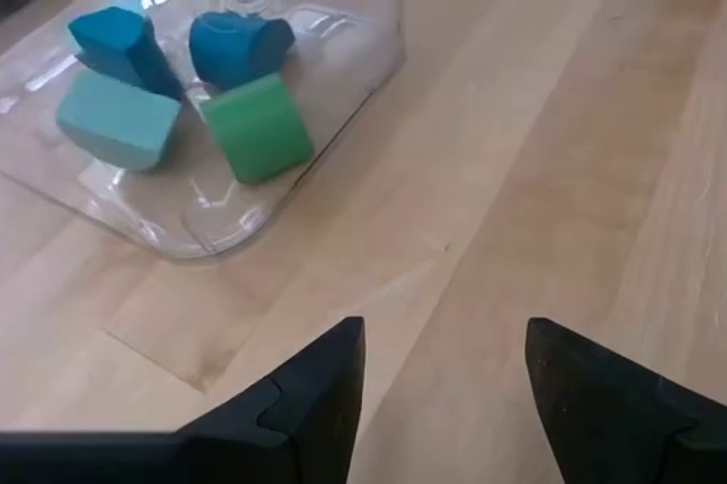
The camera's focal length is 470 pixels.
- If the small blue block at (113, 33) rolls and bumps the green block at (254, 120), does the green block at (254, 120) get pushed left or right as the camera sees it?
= right
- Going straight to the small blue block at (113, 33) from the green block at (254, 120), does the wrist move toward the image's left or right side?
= left
